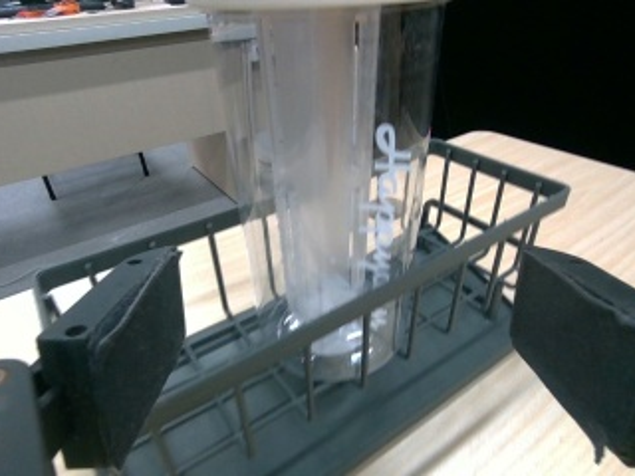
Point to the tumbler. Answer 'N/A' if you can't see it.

(x=340, y=179)

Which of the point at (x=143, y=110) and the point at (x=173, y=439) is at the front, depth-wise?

point at (x=173, y=439)

